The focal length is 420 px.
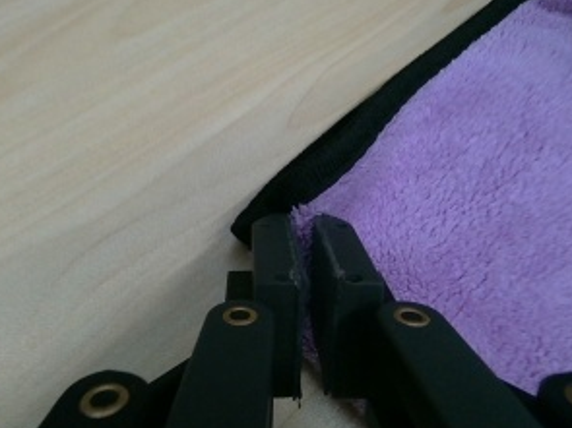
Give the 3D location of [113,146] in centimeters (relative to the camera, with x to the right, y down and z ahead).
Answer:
(-5.5, -2.1, 13.0)

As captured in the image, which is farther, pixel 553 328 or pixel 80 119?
pixel 80 119

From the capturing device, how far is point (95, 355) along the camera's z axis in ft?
0.335

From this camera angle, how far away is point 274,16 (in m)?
0.169

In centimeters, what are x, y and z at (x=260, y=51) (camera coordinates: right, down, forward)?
(-1.0, -6.1, 15.9)

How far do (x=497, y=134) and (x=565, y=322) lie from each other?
6.4cm

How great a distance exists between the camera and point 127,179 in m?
0.126

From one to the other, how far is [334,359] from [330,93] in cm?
10.6

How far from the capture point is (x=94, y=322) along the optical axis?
0.106m

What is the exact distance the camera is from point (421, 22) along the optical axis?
0.182 m

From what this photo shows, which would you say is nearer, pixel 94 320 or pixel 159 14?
pixel 94 320

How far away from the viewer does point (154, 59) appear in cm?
14.9

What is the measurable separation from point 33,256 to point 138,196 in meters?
0.033

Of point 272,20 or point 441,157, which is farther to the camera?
point 272,20

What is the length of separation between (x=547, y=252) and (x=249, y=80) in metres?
0.107

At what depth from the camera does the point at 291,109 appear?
149 millimetres

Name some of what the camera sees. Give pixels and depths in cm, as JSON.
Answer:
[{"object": "towel", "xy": [512, 183], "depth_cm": 12.5}]

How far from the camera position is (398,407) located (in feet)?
0.222
